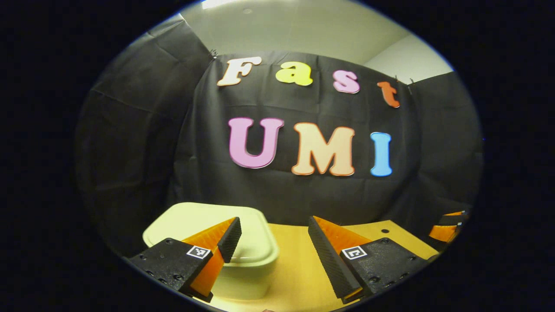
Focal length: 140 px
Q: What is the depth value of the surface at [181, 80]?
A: 52.3 cm
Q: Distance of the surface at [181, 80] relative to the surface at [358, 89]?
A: 107.6 cm
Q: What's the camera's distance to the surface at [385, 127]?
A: 60.6 cm
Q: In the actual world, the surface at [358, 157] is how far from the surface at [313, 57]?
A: 81.6 cm
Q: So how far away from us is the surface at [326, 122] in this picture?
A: 67.1 cm
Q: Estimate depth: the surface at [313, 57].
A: 69.0 cm
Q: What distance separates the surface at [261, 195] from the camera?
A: 69.2 cm
